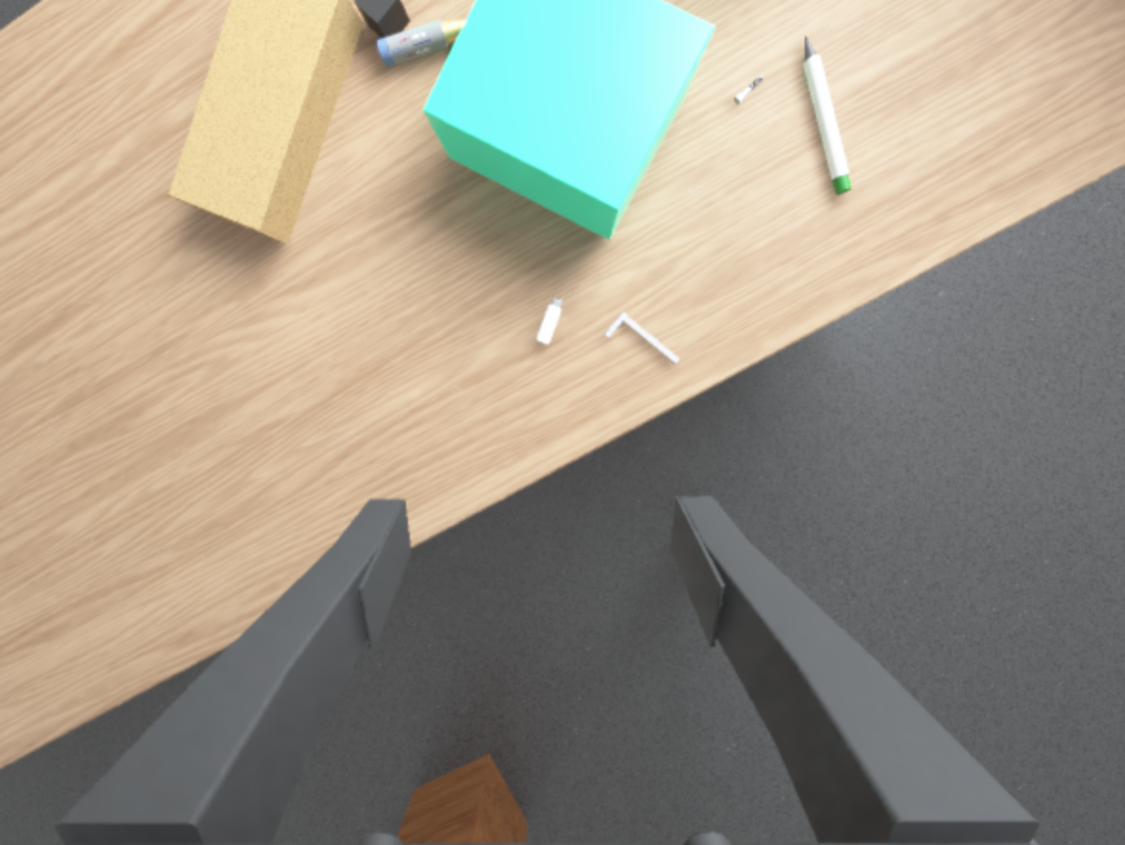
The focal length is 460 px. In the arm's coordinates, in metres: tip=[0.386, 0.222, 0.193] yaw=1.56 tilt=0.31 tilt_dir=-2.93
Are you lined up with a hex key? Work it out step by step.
Hex key: pixel (643, 334)
Spot straight below the gripper: (561, 421)
Error right in the picture ≈ 0.068 m
Error up in the picture ≈ 0.072 m
Picture right, in the arm's axes = (cos(yaw), sin(yaw)) = (cos(1.56), sin(1.56)) = (0.011, 1.000)
Picture up, in the arm's axes = (-sin(yaw), cos(yaw)) = (-1.000, 0.011)
Move = error right * picture right + error up * picture up = 0.068 * (0.011, 1.000) + 0.072 * (-1.000, 0.011) = (-0.071, 0.069) m
Target = tip + move = (0.386, 0.222) + (-0.071, 0.069) = (0.315, 0.291) m
Length of the move = sqrt((-0.071)^2 + 0.069^2) = 0.099 m
Lined up (within 0.02 m)? 0.099 >= 0.02, so no
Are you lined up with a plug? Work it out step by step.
Plug: pixel (550, 321)
Spot straight below the gripper: (561, 421)
Error right in the picture ≈ -0.008 m
Error up in the picture ≈ 0.083 m
Picture right, in the arm's axes = (cos(yaw), sin(yaw)) = (cos(1.56), sin(1.56)) = (0.011, 1.000)
Picture up, in the arm's axes = (-sin(yaw), cos(yaw)) = (-1.000, 0.011)
Move = error right * picture right + error up * picture up = -0.008 * (0.011, 1.000) + 0.083 * (-1.000, 0.011) = (-0.083, -0.007) m
Target = tip + move = (0.386, 0.222) + (-0.083, -0.007) = (0.303, 0.215) m
Length of the move = sqrt((-0.083)^2 + (-0.007)^2) = 0.083 m
Lined up (within 0.02 m)? 0.083 >= 0.02, so no
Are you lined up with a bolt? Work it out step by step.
Bolt: pixel (740, 96)
Spot straight below the gripper: (561, 421)
Error right in the picture ≈ 0.141 m
Error up in the picture ≈ 0.257 m
Picture right, in the arm's axes = (cos(yaw), sin(yaw)) = (cos(1.56), sin(1.56)) = (0.011, 1.000)
Picture up, in the arm's axes = (-sin(yaw), cos(yaw)) = (-1.000, 0.011)
Move = error right * picture right + error up * picture up = 0.141 * (0.011, 1.000) + 0.257 * (-1.000, 0.011) = (-0.255, 0.144) m
Target = tip + move = (0.386, 0.222) + (-0.255, 0.144) = (0.131, 0.366) m
Length of the move = sqrt((-0.255)^2 + 0.144^2) = 0.293 m
Lined up (within 0.02 m)? 0.293 >= 0.02, so no
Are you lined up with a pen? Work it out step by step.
Pen: pixel (826, 121)
Spot straight below the gripper: (561, 421)
Error right in the picture ≈ 0.204 m
Error up in the picture ≈ 0.233 m
Picture right, in the arm's axes = (cos(yaw), sin(yaw)) = (cos(1.56), sin(1.56)) = (0.011, 1.000)
Picture up, in the arm's axes = (-sin(yaw), cos(yaw)) = (-1.000, 0.011)
Move = error right * picture right + error up * picture up = 0.204 * (0.011, 1.000) + 0.233 * (-1.000, 0.011) = (-0.231, 0.207) m
Target = tip + move = (0.386, 0.222) + (-0.231, 0.207) = (0.155, 0.429) m
Length of the move = sqrt((-0.231)^2 + 0.207^2) = 0.310 m
Lined up (within 0.02 m)? 0.310 >= 0.02, so no
